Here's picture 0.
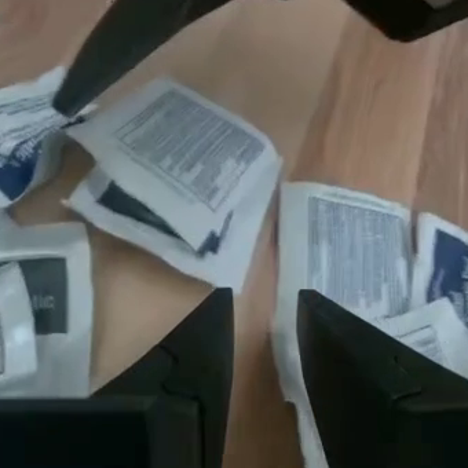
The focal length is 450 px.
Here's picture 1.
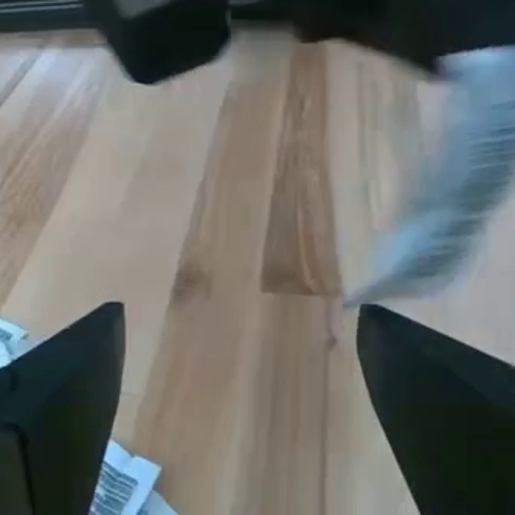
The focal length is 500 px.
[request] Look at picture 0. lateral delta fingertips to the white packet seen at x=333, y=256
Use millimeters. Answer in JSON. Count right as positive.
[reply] {"right_mm": 22}
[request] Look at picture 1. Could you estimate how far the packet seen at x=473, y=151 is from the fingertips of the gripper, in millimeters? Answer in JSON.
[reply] {"estimate_mm": 59}
